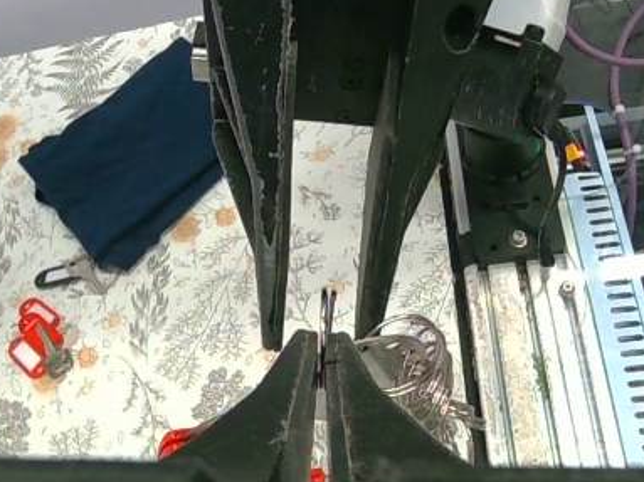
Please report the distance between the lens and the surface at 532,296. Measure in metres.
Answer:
0.501 m
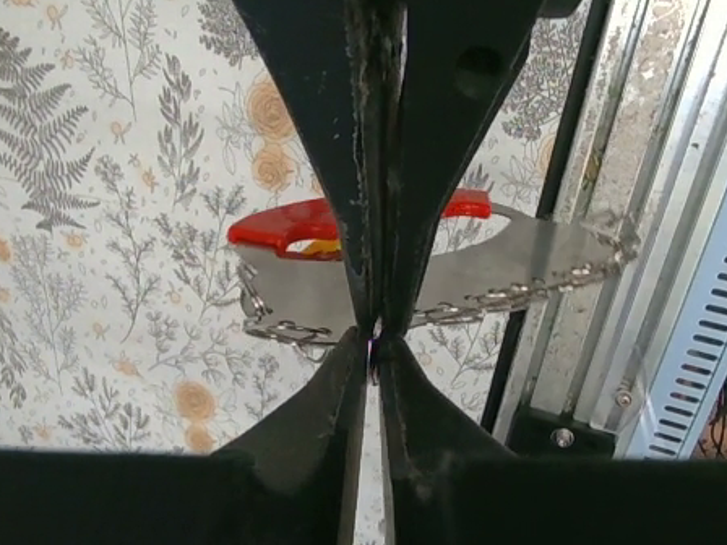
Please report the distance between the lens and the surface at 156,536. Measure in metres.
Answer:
0.034 m
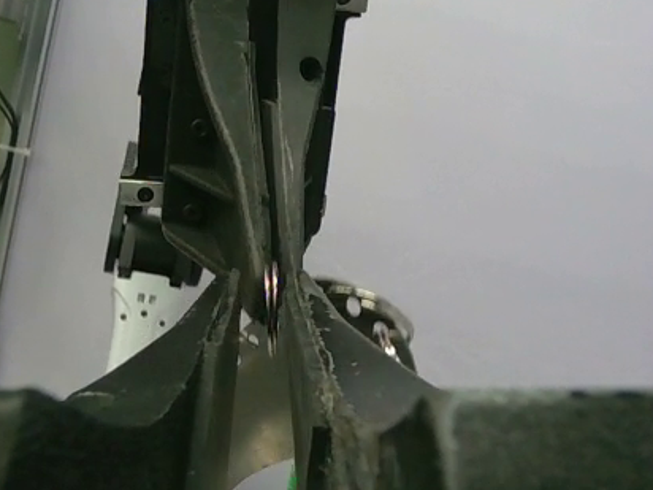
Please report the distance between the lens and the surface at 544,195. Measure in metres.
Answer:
0.798 m
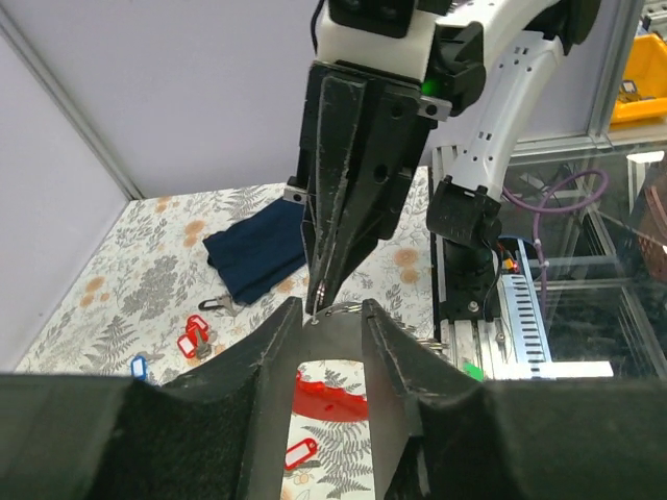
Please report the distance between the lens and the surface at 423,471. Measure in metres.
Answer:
0.065 m
